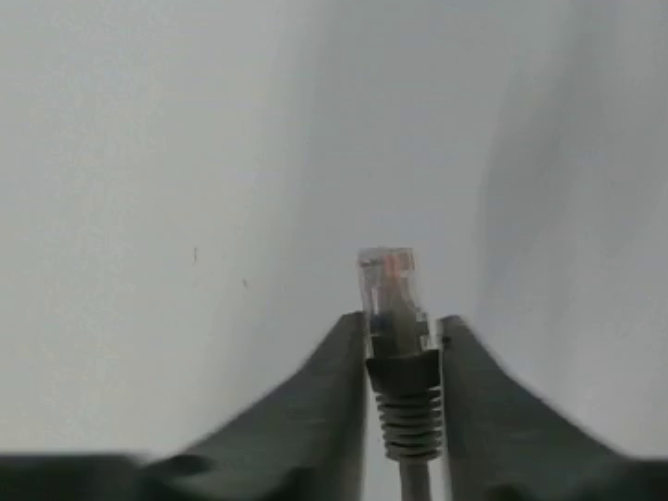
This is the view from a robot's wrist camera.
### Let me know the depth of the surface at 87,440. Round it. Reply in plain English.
Approximately 26 cm.

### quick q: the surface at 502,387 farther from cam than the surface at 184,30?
no

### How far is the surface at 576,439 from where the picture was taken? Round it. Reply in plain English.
Around 8 cm.

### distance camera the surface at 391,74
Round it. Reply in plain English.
The surface at 391,74 sits about 23 cm away.

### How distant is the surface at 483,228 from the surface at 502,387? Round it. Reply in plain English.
Around 13 cm, point to point.

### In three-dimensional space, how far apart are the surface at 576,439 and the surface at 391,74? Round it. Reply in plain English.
Just about 17 cm.

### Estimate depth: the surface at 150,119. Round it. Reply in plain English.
Estimated at 25 cm.

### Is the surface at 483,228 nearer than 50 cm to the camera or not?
yes

